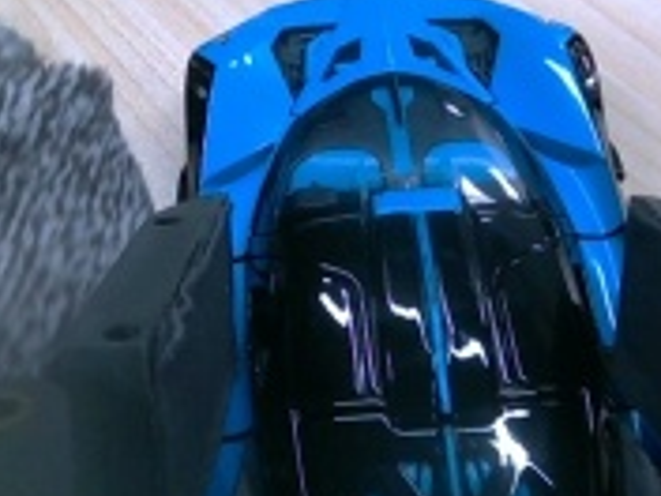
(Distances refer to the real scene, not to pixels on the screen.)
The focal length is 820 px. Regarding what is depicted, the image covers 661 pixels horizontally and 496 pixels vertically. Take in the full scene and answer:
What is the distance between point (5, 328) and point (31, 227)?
1.1cm

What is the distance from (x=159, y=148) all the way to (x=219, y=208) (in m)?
0.068

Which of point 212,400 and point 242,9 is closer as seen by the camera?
point 212,400

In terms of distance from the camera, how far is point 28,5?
0.569 ft

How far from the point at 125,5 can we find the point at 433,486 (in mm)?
132

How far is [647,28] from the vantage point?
6.45 inches

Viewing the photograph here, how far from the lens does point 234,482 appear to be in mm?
88

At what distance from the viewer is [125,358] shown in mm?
65

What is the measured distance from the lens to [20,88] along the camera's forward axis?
90 mm

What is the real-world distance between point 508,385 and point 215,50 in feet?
0.226

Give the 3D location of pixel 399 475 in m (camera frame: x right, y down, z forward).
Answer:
(0.007, 0.021, 0.078)

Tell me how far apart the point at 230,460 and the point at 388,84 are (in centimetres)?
5.4

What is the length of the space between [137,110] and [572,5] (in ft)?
0.302

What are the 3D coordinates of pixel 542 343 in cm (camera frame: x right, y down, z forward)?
(2.2, 1.0, 8.2)

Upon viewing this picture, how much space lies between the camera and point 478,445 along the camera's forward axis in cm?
7.8

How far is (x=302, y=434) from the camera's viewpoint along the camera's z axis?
0.267ft

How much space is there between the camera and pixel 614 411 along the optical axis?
3.35 inches

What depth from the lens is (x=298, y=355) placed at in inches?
3.32

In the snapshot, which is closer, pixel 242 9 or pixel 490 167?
pixel 490 167

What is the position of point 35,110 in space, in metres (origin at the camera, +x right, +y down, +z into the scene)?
(-0.032, -0.015, 0.089)
